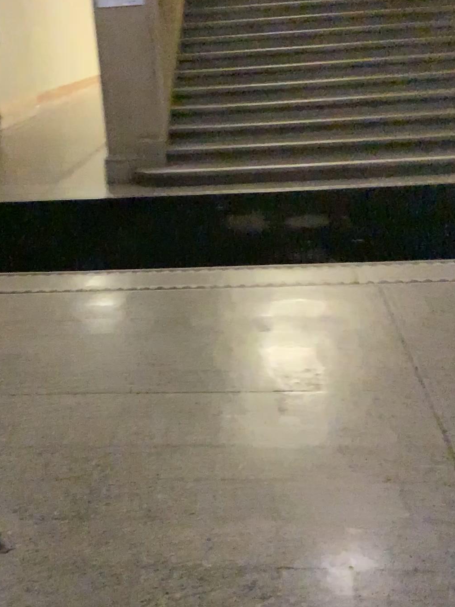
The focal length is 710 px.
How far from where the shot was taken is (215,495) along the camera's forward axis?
7.62ft

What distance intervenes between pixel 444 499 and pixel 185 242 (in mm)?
2949

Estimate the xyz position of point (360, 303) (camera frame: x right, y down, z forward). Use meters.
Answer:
(0.69, 0.00, 3.75)

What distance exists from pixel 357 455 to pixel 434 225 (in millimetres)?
2767

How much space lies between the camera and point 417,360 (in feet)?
10.3

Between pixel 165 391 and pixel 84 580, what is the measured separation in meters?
1.08

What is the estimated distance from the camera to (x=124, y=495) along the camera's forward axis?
2.34 meters

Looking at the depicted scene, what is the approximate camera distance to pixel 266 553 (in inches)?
81.5

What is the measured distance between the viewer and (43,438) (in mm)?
2667

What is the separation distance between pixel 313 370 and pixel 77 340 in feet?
3.87

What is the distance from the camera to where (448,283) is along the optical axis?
3947mm

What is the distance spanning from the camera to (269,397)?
2.90m

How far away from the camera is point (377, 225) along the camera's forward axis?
4.96 m

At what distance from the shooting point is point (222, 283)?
4.16 metres

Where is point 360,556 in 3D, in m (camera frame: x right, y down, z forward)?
(0.37, 0.71, 2.05)

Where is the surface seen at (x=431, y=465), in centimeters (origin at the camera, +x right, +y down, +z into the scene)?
(68, 54, 244)
